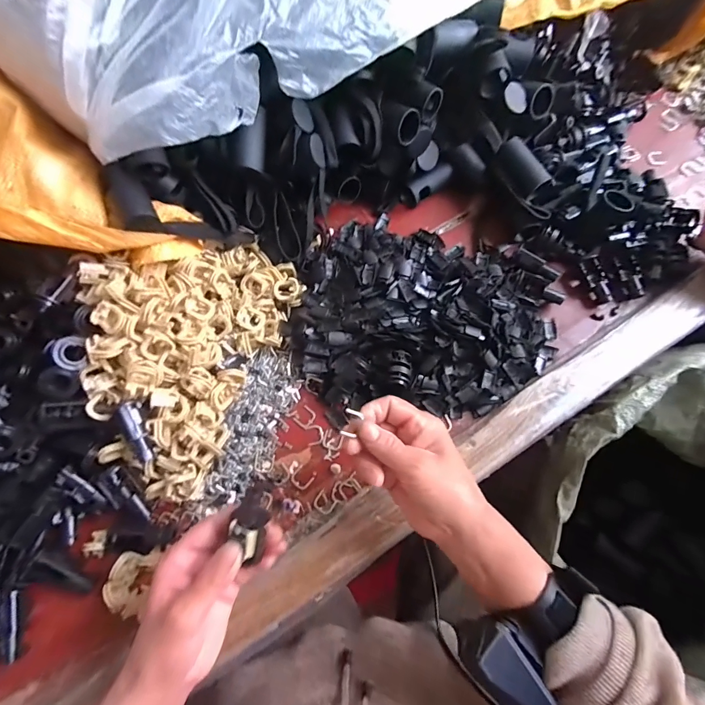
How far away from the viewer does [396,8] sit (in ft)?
1.027

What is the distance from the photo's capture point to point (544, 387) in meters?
0.367

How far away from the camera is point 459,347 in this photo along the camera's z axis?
0.372 metres

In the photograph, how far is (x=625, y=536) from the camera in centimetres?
48.2

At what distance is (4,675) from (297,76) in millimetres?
555

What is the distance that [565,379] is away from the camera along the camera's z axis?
1.211 ft

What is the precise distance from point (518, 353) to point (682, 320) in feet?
0.578

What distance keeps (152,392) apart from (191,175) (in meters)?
0.209

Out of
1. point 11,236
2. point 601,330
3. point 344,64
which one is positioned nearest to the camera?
point 11,236

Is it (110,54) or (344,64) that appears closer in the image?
(110,54)

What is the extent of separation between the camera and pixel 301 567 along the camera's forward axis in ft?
1.039

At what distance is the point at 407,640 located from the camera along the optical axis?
0.355 meters

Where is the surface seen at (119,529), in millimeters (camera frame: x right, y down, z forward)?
(-203, 154, 327)

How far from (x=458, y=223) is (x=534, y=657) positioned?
0.408 m

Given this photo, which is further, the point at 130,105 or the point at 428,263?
the point at 428,263

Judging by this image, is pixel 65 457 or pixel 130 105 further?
pixel 65 457

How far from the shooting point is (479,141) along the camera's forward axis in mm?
427

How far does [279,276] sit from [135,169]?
0.505 ft

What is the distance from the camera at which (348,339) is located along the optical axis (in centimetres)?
37.1

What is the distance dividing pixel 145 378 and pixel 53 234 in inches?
5.21

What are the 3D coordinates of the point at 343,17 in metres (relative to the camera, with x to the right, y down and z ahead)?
(-0.008, -0.270, 0.302)

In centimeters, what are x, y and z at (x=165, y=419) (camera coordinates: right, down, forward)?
(-16.1, 5.8, 32.3)

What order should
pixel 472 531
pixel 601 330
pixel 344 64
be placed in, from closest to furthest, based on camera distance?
pixel 472 531
pixel 344 64
pixel 601 330
